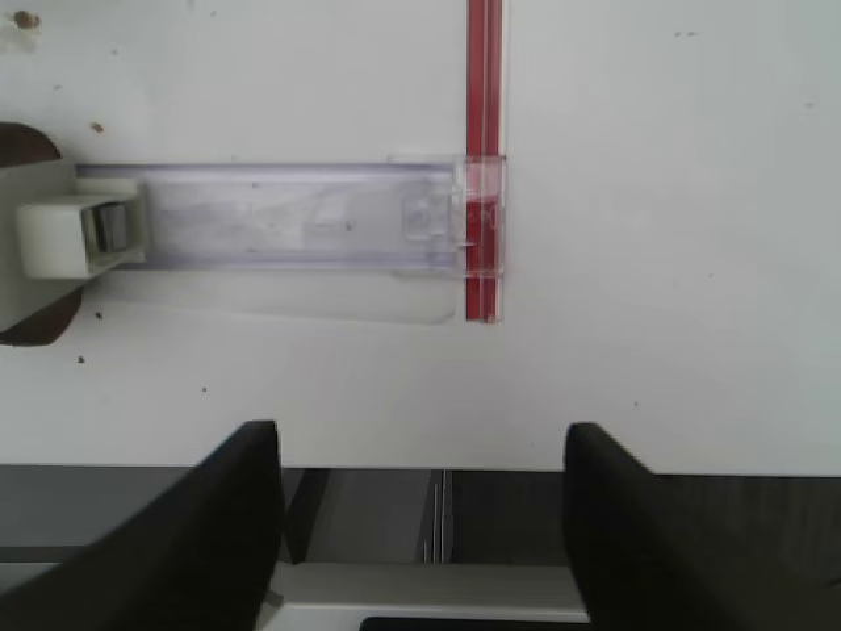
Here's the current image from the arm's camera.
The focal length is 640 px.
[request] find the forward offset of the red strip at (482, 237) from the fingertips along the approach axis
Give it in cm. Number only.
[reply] 10
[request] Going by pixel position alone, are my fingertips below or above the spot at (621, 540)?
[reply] above
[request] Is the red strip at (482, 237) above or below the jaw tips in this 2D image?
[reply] above
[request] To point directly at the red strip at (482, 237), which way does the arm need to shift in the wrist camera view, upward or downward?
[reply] up
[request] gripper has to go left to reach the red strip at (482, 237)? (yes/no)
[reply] no
